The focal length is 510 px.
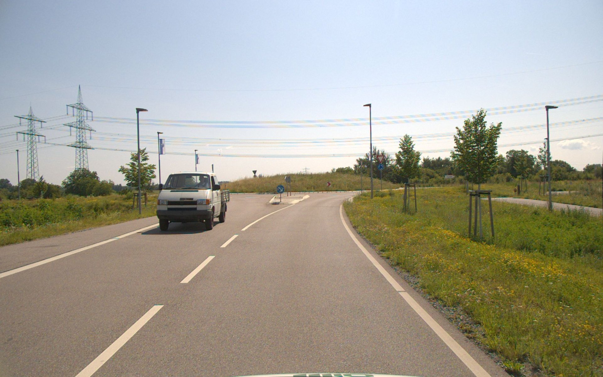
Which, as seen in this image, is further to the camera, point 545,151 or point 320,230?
point 545,151

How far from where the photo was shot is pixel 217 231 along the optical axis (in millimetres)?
16616

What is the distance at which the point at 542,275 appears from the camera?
7.74 metres

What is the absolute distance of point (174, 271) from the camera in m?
8.96

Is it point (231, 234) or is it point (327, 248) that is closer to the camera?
point (327, 248)

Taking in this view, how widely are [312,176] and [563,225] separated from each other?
46.6 m

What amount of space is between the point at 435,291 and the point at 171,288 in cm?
385

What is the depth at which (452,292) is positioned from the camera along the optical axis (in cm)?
688

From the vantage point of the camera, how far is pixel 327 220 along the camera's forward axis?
20.8 metres

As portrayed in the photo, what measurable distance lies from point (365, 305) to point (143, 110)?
2172cm

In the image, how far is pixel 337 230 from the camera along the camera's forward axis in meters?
16.7

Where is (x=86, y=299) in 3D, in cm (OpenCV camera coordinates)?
(-294, 145, 677)

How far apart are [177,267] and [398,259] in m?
4.21

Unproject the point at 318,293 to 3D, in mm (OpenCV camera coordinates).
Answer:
(172, 1427, 7039)

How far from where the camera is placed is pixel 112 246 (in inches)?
510

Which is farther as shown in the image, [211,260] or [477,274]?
[211,260]

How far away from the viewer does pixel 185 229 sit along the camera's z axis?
683 inches

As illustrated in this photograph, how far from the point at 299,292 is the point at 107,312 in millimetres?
2539

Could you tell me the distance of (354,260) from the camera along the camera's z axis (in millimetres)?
10088

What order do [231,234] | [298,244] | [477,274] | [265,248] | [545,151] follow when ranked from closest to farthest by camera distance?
[477,274] → [265,248] → [298,244] → [231,234] → [545,151]

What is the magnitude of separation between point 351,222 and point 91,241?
9.72 meters

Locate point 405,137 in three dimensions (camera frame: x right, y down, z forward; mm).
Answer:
(6090, -2784, 31095)

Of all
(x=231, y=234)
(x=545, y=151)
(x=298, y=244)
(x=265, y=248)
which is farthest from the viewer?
(x=545, y=151)
